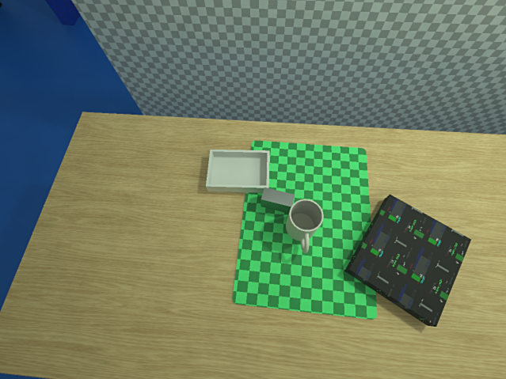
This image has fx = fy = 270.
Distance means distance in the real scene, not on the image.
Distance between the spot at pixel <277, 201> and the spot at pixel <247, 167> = 145 mm
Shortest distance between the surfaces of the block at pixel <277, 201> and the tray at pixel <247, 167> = 6 mm
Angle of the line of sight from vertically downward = 23°
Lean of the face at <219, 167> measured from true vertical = 90°
